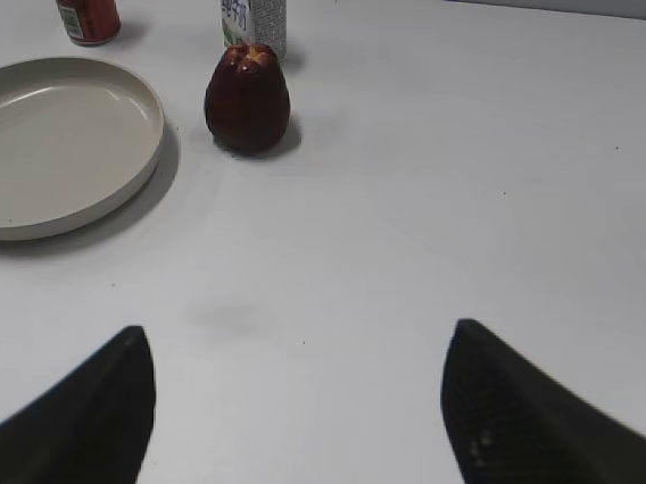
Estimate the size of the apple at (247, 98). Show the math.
Real span ≈ 8.7 cm
Endpoints: (247, 44), (247, 153)
Span in pixels = 153 − 44 = 109 px
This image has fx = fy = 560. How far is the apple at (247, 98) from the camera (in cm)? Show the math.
Distance = focal length × real span ÷ span in pixels = 560 × 8.7 ÷ 109 = 44.7 cm
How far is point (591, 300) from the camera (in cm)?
36.7
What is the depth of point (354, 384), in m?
0.34
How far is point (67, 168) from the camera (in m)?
0.47
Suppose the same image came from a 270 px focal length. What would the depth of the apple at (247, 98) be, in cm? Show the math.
Distance = focal length × real span ÷ span in pixels = 270 × 8.7 ÷ 109 = 21.6 cm
